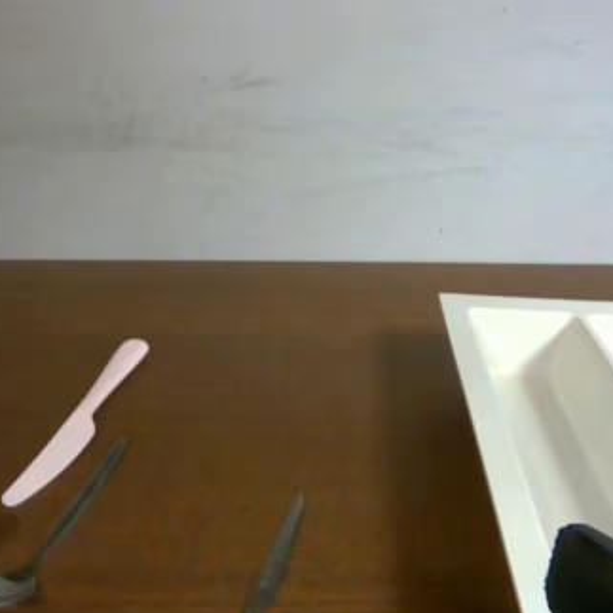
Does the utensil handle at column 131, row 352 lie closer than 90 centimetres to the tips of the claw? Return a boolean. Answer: True
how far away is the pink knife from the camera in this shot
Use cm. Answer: 38.1 centimetres
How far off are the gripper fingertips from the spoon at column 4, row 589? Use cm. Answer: 23.2 centimetres
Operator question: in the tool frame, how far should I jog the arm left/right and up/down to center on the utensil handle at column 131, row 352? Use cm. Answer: 9.8 centimetres to the left / 13.6 centimetres down
